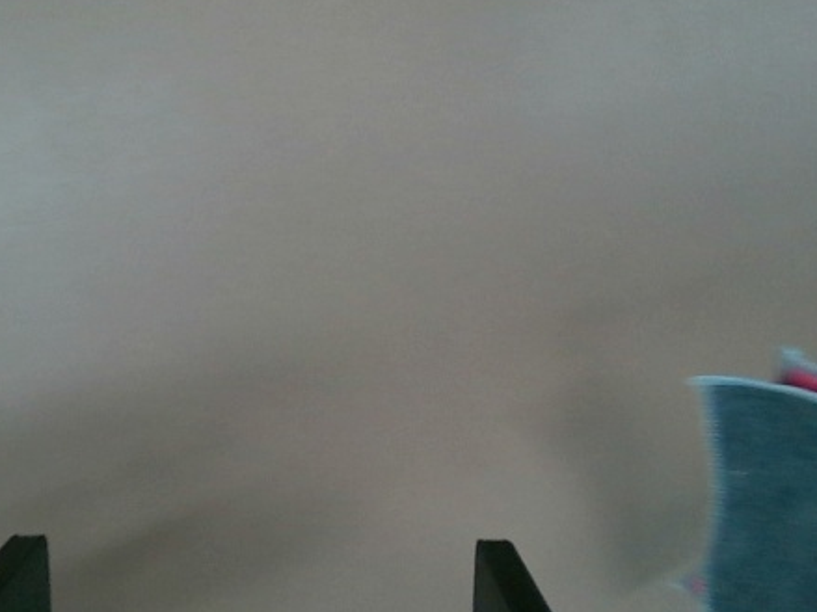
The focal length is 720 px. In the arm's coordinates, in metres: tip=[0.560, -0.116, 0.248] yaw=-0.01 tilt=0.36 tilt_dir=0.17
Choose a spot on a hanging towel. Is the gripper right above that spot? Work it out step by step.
Hanging towel: pixel (799, 506)
Spot straight below the gripper: (137, 387)
Gap right in the picture ≈ 0.288 m
Gap up in the picture ≈ -0.055 m
Picture right, in the arm's axes = (cos(yaw), sin(yaw)) = (cos(-0.01), sin(-0.01)) = (1.000, -0.010)
Picture up, in the arm's axes = (-sin(yaw), cos(yaw)) = (0.010, 1.000)
Move = gap right × picture right + gap up × picture up = 0.288 × (1.000, -0.010) + (-0.055) × (0.010, 1.000) = (0.287, -0.058) m
Target = tip + move = (0.560, -0.116) + (0.287, -0.058) = (0.847, -0.174) m
Length of the move = √(0.287² + (-0.058)²) = 0.293 m
Lined up (within 0.02 m)? 0.293 ≥ 0.02, so no
